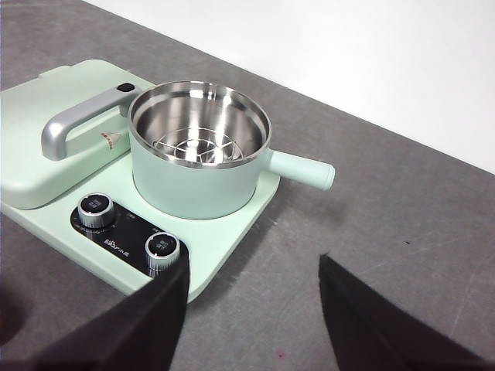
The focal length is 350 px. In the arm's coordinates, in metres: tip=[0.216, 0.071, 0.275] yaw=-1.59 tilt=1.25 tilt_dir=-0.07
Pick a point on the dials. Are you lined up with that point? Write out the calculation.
Dials: pixel (130, 227)
Spot straight below the gripper: below the image
Offset right in the image ≈ -0.102 m
Offset up in the image ≈ 0.176 m
Image right, in the arm's axes = (cos(yaw), sin(yaw)) = (cos(-1.59), sin(-1.59)) = (-0.019, -1.000)
Image up, in the arm's axes = (-sin(yaw), cos(yaw)) = (1.000, -0.019)
Move = offset right × image right + offset up × image up = -0.102 × (-0.019, -1.000) + 0.176 × (1.000, -0.019) = (0.178, 0.099) m
Target = tip + move = (0.216, 0.071) + (0.178, 0.099) = (0.394, 0.170) m
Length of the move = √(0.178² + 0.099²) = 0.204 m
Lined up (within 0.02 m)? 0.204 ≥ 0.02, so no
